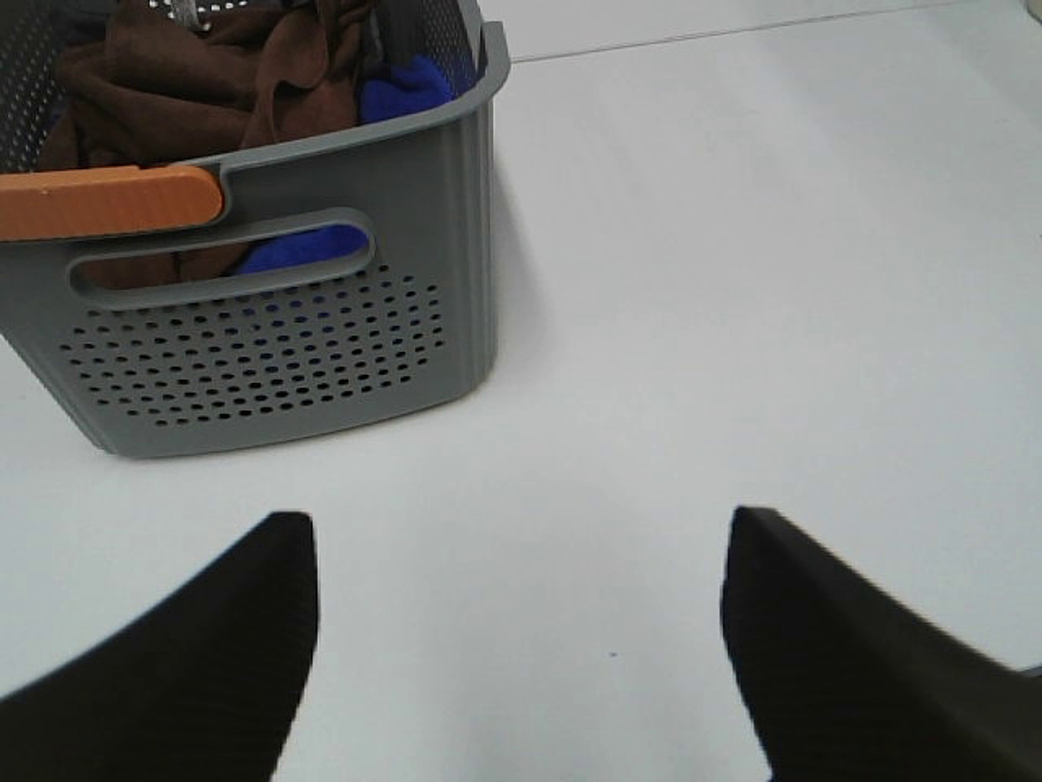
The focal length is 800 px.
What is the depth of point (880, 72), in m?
0.684
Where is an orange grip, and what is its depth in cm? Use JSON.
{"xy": [106, 204], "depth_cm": 28.9}
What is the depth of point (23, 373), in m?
0.482
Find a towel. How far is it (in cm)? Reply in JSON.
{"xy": [179, 82], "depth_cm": 44.7}
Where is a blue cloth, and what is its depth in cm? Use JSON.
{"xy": [409, 88], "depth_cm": 57.7}
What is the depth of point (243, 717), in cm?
9.2
